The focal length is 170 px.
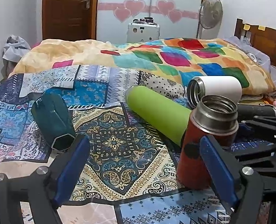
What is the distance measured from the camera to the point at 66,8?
213.3 cm

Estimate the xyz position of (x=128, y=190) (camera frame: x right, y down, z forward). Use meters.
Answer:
(-0.014, 0.109, 0.212)

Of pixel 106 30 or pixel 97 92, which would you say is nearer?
pixel 97 92

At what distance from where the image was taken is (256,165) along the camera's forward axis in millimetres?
103

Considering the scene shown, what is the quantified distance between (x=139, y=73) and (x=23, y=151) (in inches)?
19.23

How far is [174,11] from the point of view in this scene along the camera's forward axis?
6.399 ft

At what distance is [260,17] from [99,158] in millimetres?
1793

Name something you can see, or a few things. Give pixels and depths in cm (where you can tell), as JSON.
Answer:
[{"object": "colourful quilt", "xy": [172, 58], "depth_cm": 85.1}, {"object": "red cup", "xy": [195, 153]}, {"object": "patterned bedspread", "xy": [115, 151], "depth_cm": 28.0}]

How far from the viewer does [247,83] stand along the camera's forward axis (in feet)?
2.660

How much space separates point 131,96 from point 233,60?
2.931 feet

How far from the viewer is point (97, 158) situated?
0.259m

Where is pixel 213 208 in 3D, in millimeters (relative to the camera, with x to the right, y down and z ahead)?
(97, 133, 182)

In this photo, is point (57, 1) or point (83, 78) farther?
point (57, 1)

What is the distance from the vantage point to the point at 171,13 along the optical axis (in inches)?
77.23

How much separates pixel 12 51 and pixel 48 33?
4.268ft

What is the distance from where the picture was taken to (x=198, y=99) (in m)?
0.372

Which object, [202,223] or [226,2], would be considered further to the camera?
[226,2]

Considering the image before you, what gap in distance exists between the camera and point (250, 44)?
51.39 inches
